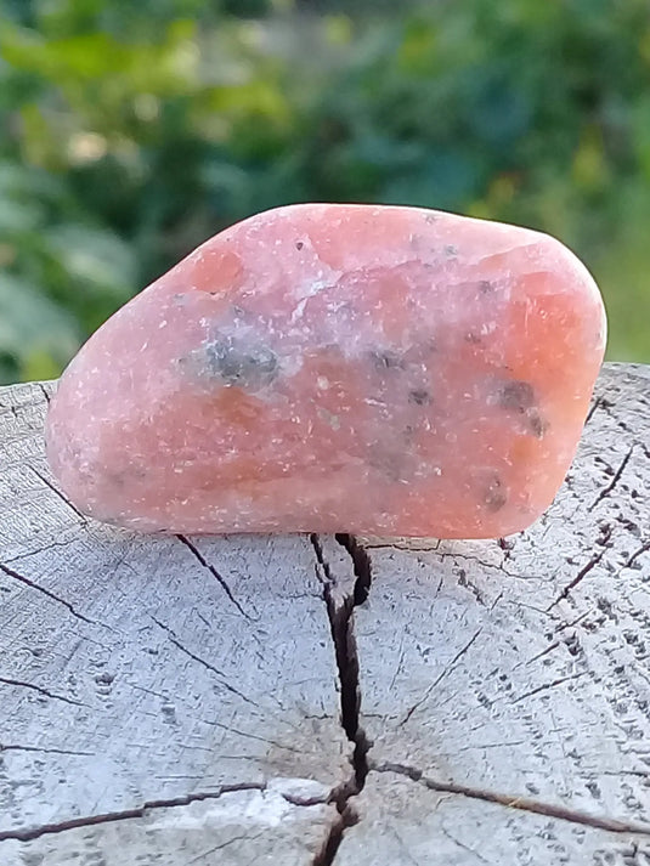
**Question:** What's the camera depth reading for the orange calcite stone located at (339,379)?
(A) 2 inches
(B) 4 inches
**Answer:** (B) 4 inches

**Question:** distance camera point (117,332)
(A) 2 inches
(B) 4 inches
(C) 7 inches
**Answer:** (B) 4 inches

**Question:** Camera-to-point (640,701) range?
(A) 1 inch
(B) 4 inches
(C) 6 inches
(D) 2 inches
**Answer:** (B) 4 inches

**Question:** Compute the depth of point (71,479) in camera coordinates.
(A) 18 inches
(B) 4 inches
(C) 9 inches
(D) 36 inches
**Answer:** (B) 4 inches

